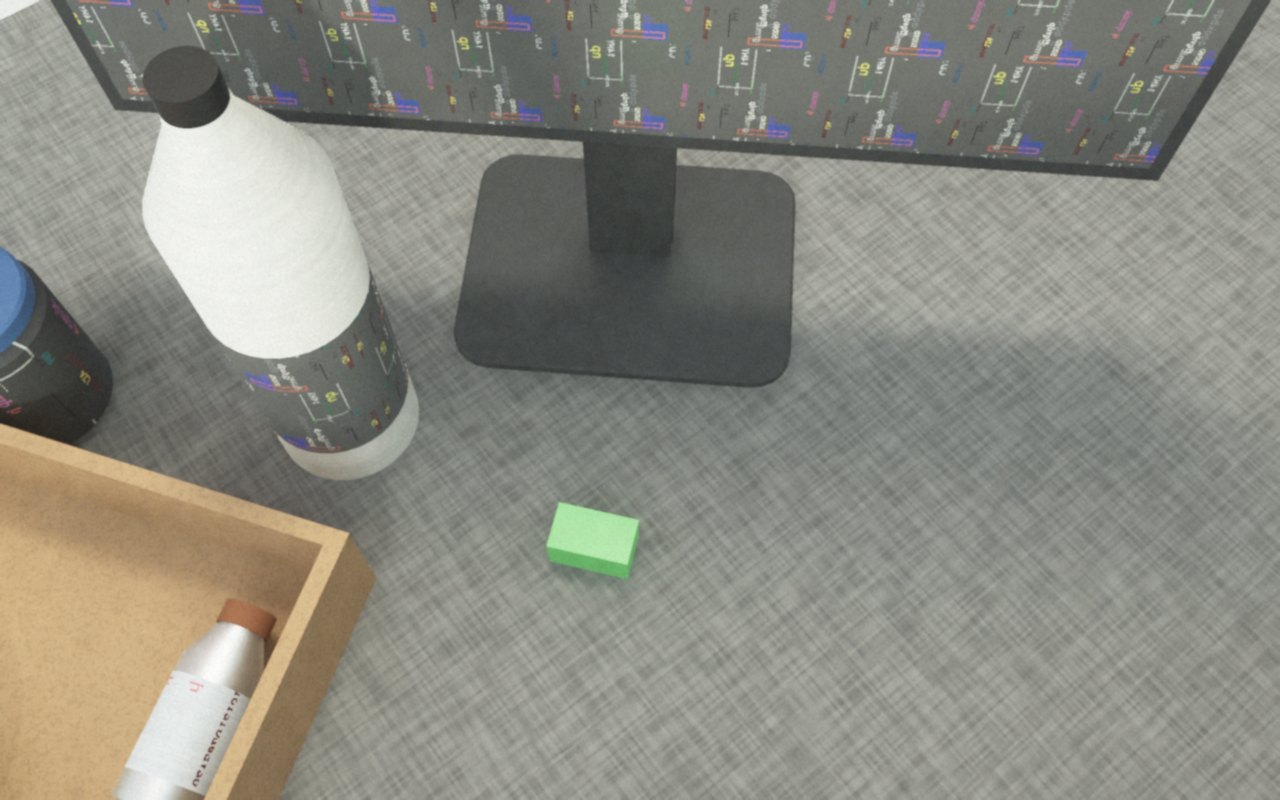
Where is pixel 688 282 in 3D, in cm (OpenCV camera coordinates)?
(3.2, -7.8, 78.6)

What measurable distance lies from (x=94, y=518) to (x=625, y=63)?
0.419m

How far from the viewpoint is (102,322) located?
0.784 meters

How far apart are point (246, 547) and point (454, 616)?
0.129 metres

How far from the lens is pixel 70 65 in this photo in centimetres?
88.6

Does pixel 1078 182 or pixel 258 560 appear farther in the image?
pixel 1078 182

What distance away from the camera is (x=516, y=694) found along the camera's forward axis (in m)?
0.672

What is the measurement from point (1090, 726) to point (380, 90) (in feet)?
1.748

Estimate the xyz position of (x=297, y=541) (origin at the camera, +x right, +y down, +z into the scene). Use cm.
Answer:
(-18.7, 7.7, 64.4)

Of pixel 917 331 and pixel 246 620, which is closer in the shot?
pixel 246 620

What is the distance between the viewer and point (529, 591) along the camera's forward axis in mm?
699

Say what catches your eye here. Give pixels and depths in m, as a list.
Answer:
- monitor (694,95): 0.638 m

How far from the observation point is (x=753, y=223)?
2.651 ft

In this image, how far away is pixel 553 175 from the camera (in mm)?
827

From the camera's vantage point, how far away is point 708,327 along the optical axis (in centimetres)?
77.0

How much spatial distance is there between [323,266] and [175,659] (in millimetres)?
272

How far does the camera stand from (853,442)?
29.28 inches

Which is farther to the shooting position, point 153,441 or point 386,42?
point 153,441
